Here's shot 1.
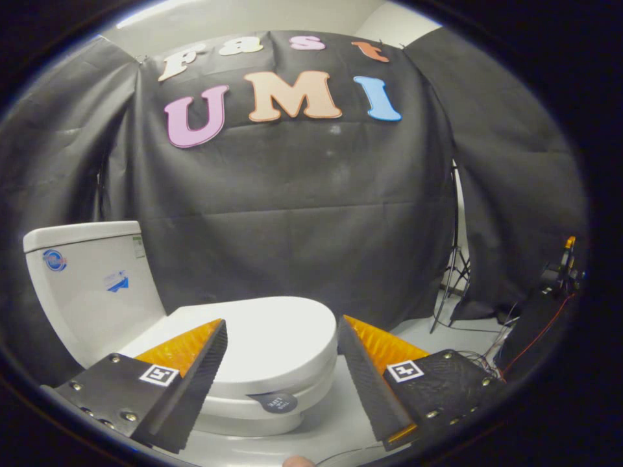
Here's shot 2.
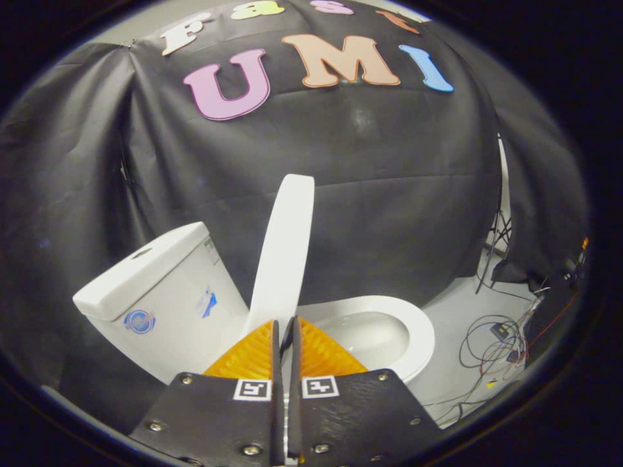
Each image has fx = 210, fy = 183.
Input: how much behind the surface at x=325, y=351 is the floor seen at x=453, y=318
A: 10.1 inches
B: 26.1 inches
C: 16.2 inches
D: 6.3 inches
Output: B: 26.1 inches
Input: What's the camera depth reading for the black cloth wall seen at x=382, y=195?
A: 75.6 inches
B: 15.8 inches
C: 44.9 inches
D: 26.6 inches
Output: D: 26.6 inches
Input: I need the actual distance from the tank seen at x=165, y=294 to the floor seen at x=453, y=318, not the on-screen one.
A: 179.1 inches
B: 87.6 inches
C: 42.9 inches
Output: C: 42.9 inches
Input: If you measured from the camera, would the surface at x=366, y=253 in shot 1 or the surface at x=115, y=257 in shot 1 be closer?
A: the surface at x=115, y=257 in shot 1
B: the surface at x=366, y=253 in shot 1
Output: A: the surface at x=115, y=257 in shot 1
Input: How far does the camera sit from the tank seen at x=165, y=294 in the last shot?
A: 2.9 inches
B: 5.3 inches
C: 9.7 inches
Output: C: 9.7 inches
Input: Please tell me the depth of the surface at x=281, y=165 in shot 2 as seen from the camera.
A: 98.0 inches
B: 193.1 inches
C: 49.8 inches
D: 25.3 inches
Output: D: 25.3 inches
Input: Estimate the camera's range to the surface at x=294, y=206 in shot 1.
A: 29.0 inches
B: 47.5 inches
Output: A: 29.0 inches
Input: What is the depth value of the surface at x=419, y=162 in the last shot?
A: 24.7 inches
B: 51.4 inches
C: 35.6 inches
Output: A: 24.7 inches
